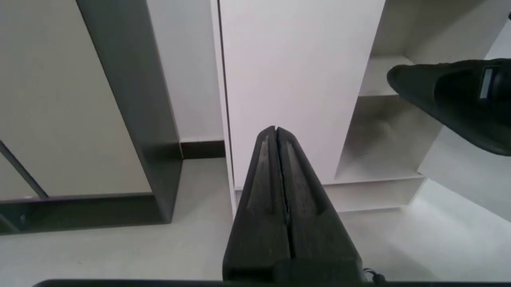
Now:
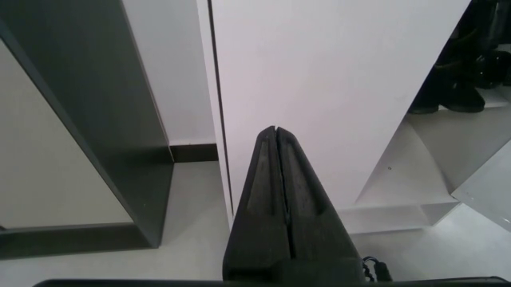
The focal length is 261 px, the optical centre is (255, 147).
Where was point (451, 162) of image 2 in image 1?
[414, 144]
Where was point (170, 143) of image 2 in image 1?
[181, 140]
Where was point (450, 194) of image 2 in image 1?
[416, 170]
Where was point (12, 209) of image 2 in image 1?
[58, 176]
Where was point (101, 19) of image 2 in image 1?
[138, 31]
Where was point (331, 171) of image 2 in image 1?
[311, 143]
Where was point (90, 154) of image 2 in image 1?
[127, 123]
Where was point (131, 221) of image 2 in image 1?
[150, 192]
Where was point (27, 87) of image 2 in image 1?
[95, 66]
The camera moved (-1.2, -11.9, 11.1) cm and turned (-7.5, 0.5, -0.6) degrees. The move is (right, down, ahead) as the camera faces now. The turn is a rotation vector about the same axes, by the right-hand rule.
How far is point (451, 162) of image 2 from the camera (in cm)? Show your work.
Match in image 1: (414, 144)
Lens distortion: small
Without the rotation = (414, 144) rotated by (7.5, -0.5, 0.6) degrees = (413, 111)
Shift in y = 111 - 162 = -51 px
Pixels from centre = 111 - 147 = -36 px
Depth = (focal length * move down - pixels from centre * move ahead) / shift = (261 * (-11.9) - (-36) * 11.1) / (-51) = (-3105.9 - (-399.6)) / (-51) = -2706.3 / (-51) = 53.1 cm
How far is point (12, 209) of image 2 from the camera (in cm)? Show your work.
Match in image 1: (58, 176)
Lens distortion: small
Without the rotation = (58, 176) rotated by (7.5, -0.5, 0.6) degrees = (55, 140)
Shift in y = 140 - 209 = -69 px
Pixels from centre = 140 - 147 = -7 px
Depth = (focal length * move down - pixels from centre * move ahead) / shift = (261 * (-11.9) - (-7) * 11.1) / (-69) = (-3105.9 - (-77.7)) / (-69) = -3028.2 / (-69) = 43.9 cm
